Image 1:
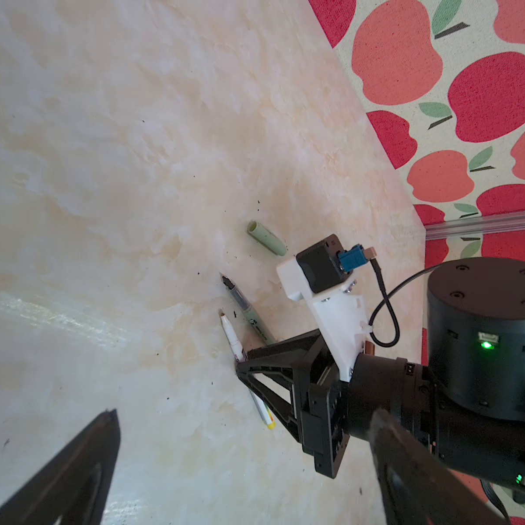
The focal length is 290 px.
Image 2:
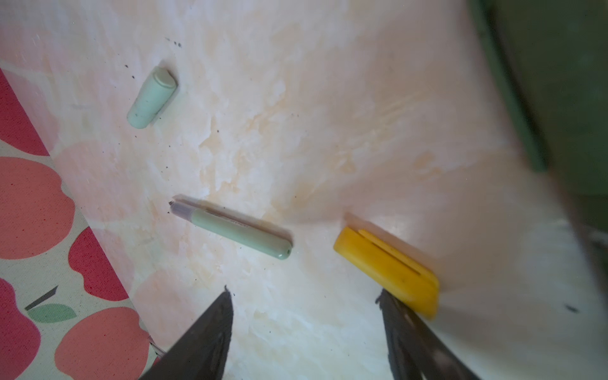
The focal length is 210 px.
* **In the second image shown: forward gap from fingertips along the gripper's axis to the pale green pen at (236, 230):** 1.6 inches
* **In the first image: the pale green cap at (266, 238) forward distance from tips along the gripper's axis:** 9.0 inches
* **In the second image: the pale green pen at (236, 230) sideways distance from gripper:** 1.6 inches to the left
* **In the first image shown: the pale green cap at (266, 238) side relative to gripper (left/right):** right
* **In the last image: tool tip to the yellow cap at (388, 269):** 1.5 inches
